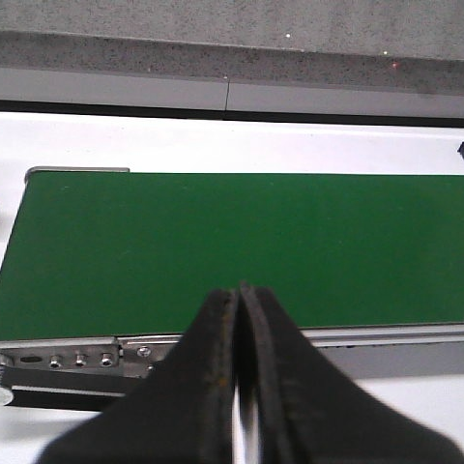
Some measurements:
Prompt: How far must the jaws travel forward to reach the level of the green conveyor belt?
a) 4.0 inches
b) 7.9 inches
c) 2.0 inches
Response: b)

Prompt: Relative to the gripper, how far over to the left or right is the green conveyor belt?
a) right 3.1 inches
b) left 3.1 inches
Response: b)

